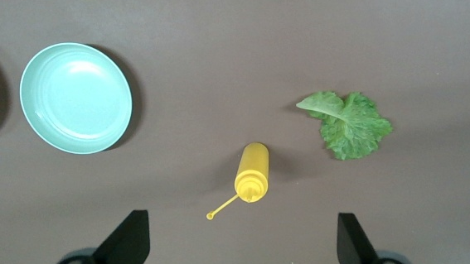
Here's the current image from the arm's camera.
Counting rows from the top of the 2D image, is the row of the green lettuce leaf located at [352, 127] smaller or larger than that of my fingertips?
The row number is smaller for the green lettuce leaf located at [352, 127].

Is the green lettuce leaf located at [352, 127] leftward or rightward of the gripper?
right

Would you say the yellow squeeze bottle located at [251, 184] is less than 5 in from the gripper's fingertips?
No

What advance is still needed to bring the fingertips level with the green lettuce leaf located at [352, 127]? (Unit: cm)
38.9 cm more.

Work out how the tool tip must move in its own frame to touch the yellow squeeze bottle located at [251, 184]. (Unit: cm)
Move 0.8 cm to the left, 8.4 cm down and 26.8 cm forward.

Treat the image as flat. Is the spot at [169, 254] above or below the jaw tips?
The spot at [169, 254] appears below the jaw tips in the image.

